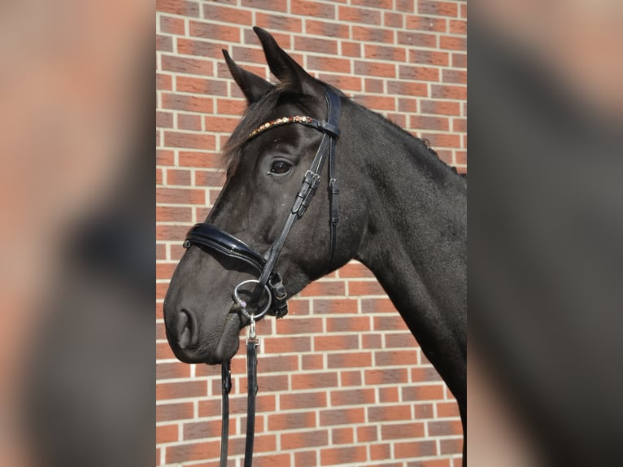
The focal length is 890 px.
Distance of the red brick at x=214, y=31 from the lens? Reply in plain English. Somewhere near 4.07m.
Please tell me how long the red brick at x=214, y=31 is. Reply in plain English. About 0.23m.
